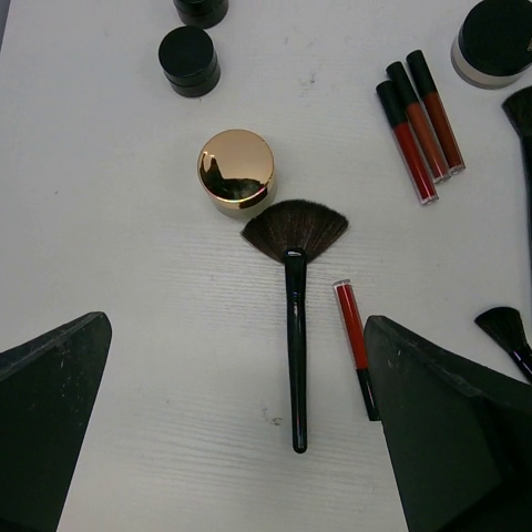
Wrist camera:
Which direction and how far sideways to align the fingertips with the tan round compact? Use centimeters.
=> left: 0.7cm
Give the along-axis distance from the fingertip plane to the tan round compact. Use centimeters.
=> about 17.3cm
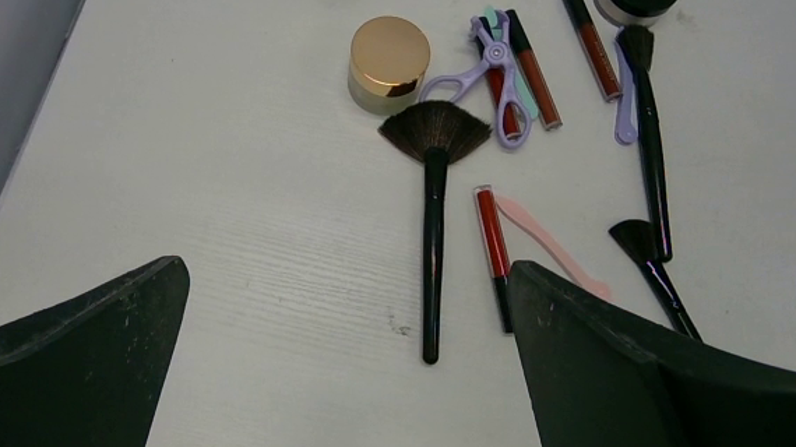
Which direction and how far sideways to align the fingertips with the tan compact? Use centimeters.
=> right: 2.0cm
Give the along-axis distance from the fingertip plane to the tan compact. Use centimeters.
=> about 23.6cm
